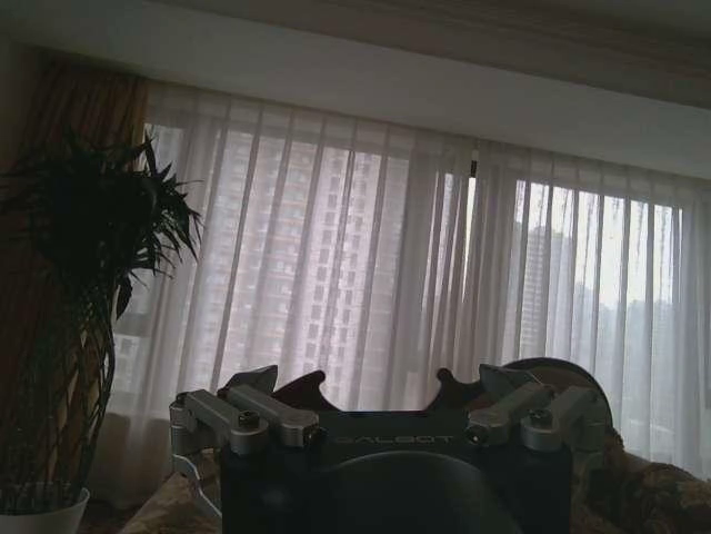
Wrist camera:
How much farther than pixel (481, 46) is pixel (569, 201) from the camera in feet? 3.2 feet
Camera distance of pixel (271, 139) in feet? 8.4 feet
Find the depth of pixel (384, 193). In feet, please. 8.5 feet
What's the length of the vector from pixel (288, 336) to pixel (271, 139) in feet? 3.7 feet
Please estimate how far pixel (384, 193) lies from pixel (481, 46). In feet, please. 3.2 feet
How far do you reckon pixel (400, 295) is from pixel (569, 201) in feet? 4.1 feet
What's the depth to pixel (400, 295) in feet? 8.3 feet
